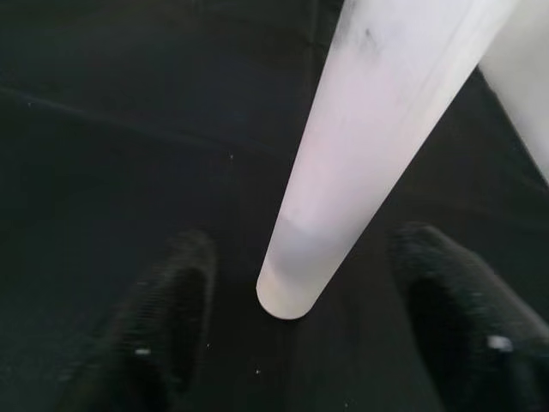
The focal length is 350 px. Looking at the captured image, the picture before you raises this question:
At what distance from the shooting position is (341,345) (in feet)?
0.468

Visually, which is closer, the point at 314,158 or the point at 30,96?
the point at 314,158

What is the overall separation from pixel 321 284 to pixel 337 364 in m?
0.034

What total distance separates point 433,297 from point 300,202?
48mm

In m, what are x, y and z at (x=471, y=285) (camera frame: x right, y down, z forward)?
(0.038, 0.016, 0.067)

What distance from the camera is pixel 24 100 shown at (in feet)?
0.657

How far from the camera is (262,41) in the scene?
337mm

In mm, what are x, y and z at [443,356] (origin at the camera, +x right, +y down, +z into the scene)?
(35, 32, 73)

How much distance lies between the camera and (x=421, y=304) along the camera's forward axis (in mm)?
80

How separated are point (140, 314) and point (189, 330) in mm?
15

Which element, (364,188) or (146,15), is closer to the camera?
(364,188)

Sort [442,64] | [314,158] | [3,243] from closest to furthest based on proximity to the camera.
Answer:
[442,64], [314,158], [3,243]

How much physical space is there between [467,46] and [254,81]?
227 mm

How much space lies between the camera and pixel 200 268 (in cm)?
8.3

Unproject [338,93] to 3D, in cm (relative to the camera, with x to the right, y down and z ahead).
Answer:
(1.5, -2.6, 8.3)

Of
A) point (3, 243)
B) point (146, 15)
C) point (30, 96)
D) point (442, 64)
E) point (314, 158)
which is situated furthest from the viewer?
point (146, 15)

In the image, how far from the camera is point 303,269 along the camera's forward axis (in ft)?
0.415

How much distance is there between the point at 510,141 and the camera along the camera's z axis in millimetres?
309

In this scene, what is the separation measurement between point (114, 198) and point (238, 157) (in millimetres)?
74

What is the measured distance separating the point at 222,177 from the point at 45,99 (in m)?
0.116

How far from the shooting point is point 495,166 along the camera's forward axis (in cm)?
27.2

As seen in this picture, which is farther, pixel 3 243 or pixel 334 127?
pixel 3 243

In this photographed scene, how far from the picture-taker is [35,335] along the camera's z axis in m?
0.122
